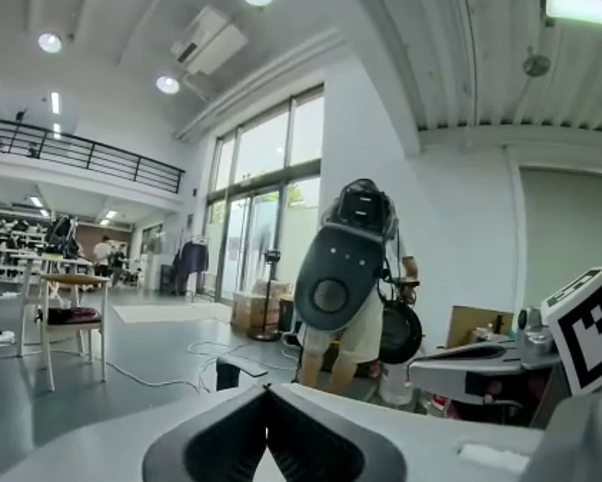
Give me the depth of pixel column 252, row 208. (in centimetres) 397.1
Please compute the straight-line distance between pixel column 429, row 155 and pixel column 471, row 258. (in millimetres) 1148
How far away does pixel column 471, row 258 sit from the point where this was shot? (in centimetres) 186.8
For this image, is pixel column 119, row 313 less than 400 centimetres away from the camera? Yes.
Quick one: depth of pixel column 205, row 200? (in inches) 185.2
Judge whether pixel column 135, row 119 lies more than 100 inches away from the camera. Yes.
